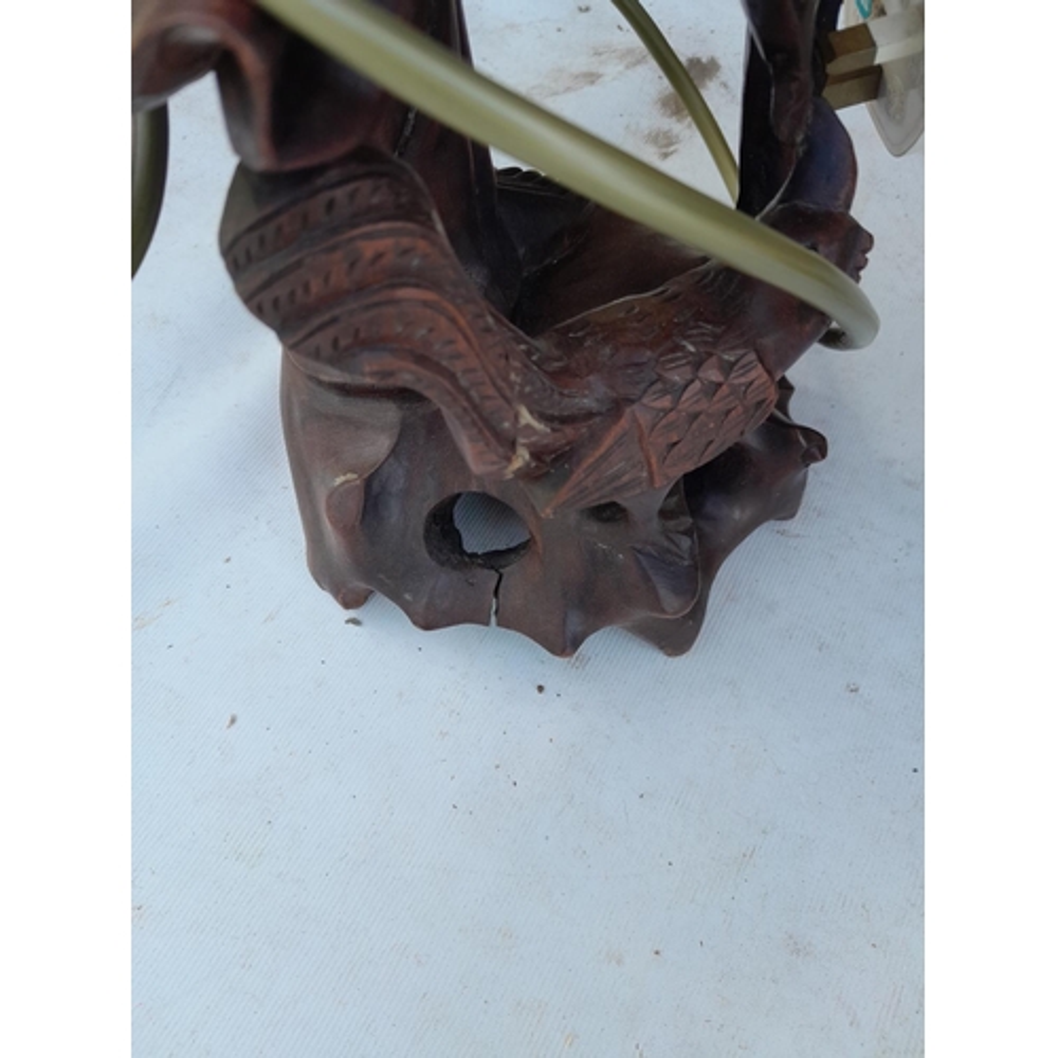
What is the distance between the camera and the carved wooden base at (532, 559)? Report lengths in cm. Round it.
Depth: 44 centimetres.
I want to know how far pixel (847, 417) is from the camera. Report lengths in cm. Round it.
About 51 centimetres.
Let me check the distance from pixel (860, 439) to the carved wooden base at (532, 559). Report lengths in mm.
117 millimetres
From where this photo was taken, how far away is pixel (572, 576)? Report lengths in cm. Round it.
Estimated at 44 centimetres.
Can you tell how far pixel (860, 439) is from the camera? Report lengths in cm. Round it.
50 centimetres or so.
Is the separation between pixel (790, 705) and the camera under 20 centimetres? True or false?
False.
